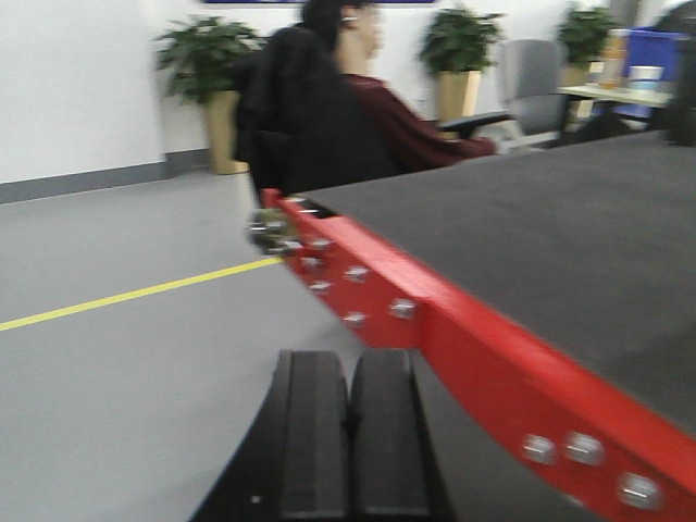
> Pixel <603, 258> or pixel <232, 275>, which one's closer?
pixel <603, 258>
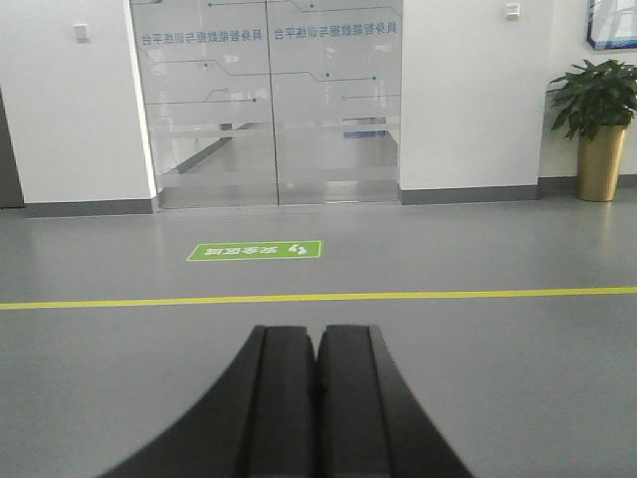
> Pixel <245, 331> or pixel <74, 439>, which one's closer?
pixel <74, 439>
